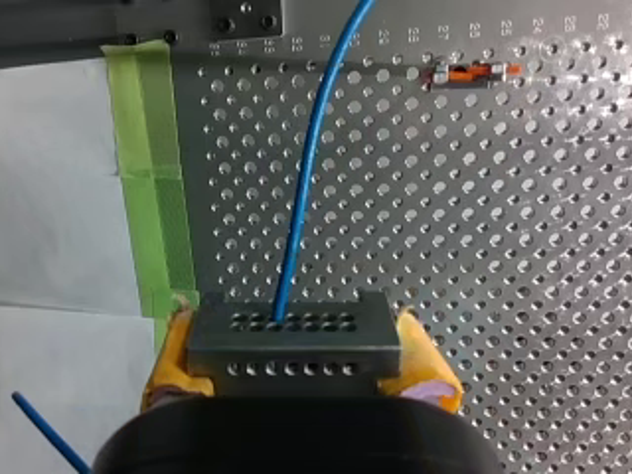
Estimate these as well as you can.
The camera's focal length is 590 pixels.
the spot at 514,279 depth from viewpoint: 450 millimetres
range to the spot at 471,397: 478 millimetres
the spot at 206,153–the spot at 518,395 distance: 308 millimetres
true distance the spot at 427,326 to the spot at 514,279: 74 millimetres
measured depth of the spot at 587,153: 423 millimetres
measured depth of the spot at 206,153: 450 millimetres
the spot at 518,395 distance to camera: 474 millimetres
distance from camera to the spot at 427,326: 473 millimetres
